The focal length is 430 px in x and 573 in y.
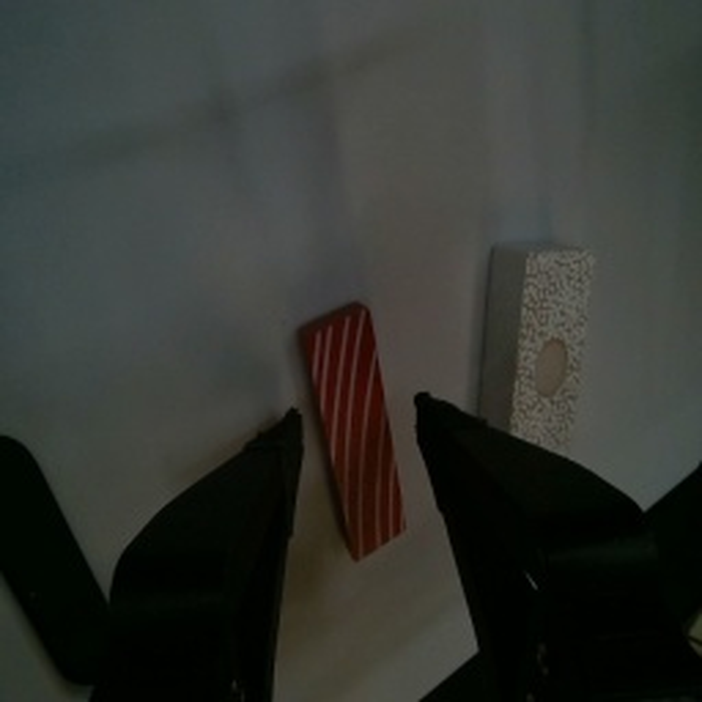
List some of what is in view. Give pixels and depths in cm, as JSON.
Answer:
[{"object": "rice", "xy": [547, 341], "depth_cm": 17.3}]

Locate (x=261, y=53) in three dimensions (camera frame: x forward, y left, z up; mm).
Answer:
(134, 26, 71)

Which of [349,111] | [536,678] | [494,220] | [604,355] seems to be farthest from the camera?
[604,355]

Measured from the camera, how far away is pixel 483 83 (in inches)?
6.44

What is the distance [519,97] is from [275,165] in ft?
0.34

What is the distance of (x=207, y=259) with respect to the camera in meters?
0.14

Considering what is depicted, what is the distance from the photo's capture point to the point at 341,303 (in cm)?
16.0

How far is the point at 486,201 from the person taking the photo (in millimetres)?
174

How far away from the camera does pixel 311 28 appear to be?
138mm

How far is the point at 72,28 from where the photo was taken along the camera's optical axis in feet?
0.38

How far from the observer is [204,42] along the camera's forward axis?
0.13m

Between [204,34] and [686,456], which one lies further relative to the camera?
[686,456]

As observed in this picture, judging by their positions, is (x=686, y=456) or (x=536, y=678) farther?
(x=686, y=456)

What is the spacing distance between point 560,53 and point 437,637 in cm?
20.7

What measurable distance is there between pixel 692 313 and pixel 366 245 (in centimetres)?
20.6

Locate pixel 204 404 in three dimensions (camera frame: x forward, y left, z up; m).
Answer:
(0.149, 0.049, -0.013)

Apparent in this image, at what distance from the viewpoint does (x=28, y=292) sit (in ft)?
0.41

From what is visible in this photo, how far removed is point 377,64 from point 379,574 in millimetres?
157
